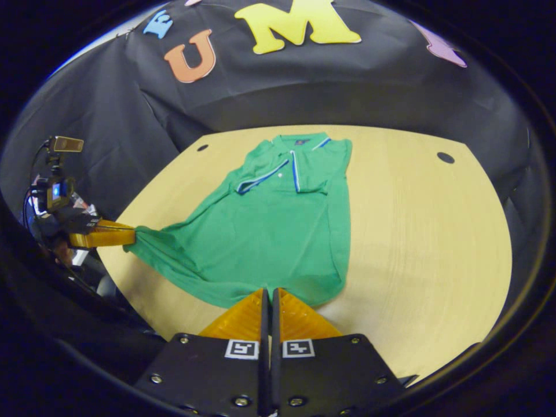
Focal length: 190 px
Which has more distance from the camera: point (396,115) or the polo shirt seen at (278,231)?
Point (396,115).
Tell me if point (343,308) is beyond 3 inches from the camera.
Yes.
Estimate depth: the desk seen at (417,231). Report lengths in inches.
9.1 inches.
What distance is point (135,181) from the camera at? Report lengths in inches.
33.8 inches.
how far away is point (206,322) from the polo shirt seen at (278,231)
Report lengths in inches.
8.2 inches.
